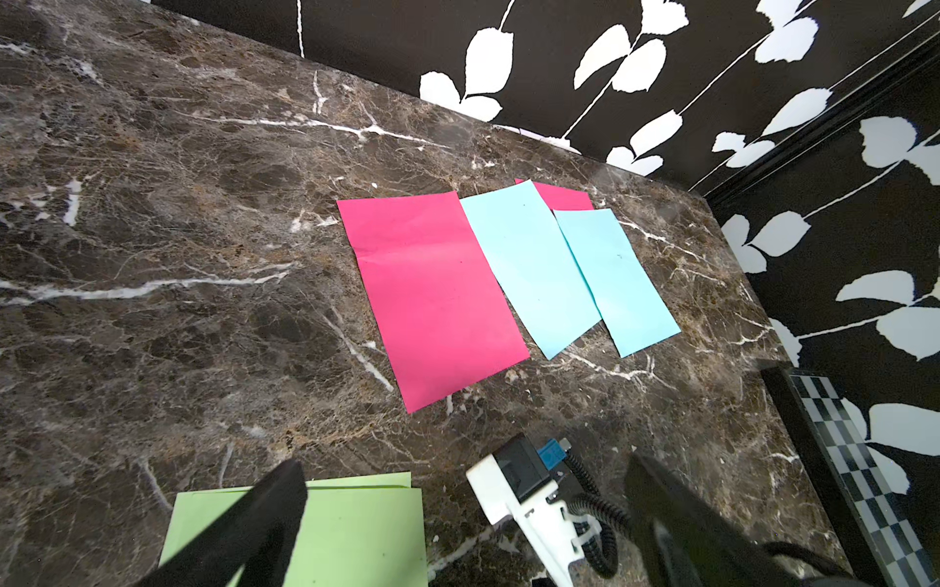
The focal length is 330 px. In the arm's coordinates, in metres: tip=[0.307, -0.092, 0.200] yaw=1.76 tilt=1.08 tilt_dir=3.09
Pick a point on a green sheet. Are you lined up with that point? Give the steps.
Green sheet: pixel (360, 536)
Spot straight below the gripper: (355, 492)
Offset right in the image ≈ 0.007 m
Offset up in the image ≈ -0.025 m
Image right, in the arm's axes = (cos(yaw), sin(yaw)) = (cos(1.76), sin(1.76)) = (-0.188, 0.982)
Image up, in the arm's axes = (-sin(yaw), cos(yaw)) = (-0.982, -0.188)
Move = offset right × image right + offset up × image up = 0.007 × (-0.188, 0.982) + (-0.025) × (-0.982, -0.188) = (0.023, 0.012) m
Goal = tip + move = (0.307, -0.092) + (0.023, 0.012) = (0.330, -0.080) m
Distance to move = √(0.023² + 0.012²) = 0.026 m
Lined up (within 0.02 m)? 0.026 ≥ 0.02, so no
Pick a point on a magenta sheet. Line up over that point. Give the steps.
Magenta sheet: pixel (452, 339)
Spot straight below the gripper: (355, 492)
Offset right in the image ≈ 0.072 m
Offset up in the image ≈ 0.123 m
Image right, in the arm's axes = (cos(yaw), sin(yaw)) = (cos(1.76), sin(1.76)) = (-0.188, 0.982)
Image up, in the arm's axes = (-sin(yaw), cos(yaw)) = (-0.982, -0.188)
Move = offset right × image right + offset up × image up = 0.072 × (-0.188, 0.982) + 0.123 × (-0.982, -0.188) = (-0.134, 0.048) m
Goal = tip + move = (0.307, -0.092) + (-0.134, 0.048) = (0.173, -0.044) m
Distance to move = √((-0.134)² + 0.048²) = 0.142 m
Already lined up (within 0.02 m)? 0.142 ≥ 0.02, so no
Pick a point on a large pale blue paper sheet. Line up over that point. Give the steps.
Large pale blue paper sheet: pixel (514, 225)
Spot straight below the gripper: (355, 492)
Offset right in the image ≈ 0.156 m
Offset up in the image ≈ 0.289 m
Image right, in the arm's axes = (cos(yaw), sin(yaw)) = (cos(1.76), sin(1.76)) = (-0.188, 0.982)
Image up, in the arm's axes = (-sin(yaw), cos(yaw)) = (-0.982, -0.188)
Move = offset right × image right + offset up × image up = 0.156 × (-0.188, 0.982) + 0.289 × (-0.982, -0.188) = (-0.313, 0.099) m
Goal = tip + move = (0.307, -0.092) + (-0.313, 0.099) = (-0.006, 0.007) m
Distance to move = √((-0.313)² + 0.099²) = 0.328 m
Already lined up (within 0.02 m)? 0.328 ≥ 0.02, so no
